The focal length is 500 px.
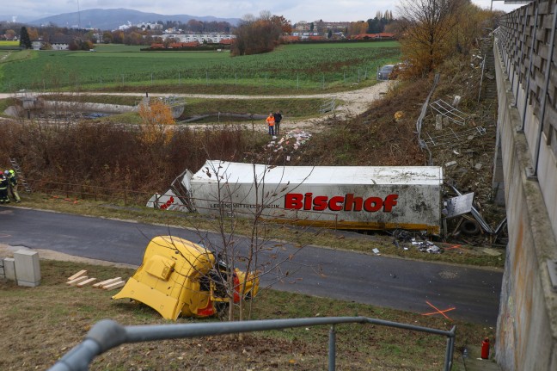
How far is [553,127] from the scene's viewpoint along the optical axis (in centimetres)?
524

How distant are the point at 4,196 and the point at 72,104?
52.7 ft

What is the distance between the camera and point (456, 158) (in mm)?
24109

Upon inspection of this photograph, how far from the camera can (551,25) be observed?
584cm

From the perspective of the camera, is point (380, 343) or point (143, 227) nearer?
point (380, 343)

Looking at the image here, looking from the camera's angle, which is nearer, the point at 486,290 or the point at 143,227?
the point at 486,290

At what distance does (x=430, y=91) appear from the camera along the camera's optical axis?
111 ft

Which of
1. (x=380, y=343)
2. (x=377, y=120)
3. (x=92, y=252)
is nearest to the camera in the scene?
(x=380, y=343)

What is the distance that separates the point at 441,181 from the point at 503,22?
34.8 ft

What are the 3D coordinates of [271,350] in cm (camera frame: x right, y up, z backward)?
(-13, -288, -876)

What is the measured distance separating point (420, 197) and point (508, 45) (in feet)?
19.5

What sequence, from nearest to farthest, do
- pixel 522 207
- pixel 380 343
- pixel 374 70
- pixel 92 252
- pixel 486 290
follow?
pixel 522 207, pixel 380 343, pixel 486 290, pixel 92 252, pixel 374 70

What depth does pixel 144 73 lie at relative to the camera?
75.2 metres

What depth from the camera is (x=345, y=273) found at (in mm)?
16141

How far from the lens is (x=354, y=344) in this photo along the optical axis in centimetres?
1127

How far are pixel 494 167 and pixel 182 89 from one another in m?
46.5

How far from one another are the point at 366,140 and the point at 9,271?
21.3 m

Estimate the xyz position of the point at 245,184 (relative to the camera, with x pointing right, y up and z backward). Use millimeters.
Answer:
(-1358, 35, -20625)

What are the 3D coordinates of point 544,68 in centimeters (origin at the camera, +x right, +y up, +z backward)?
(333, 147, -630)

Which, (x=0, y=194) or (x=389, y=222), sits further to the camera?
(x=0, y=194)

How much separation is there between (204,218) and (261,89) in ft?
127

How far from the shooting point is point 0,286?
15.1 m

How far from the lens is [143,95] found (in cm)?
5788
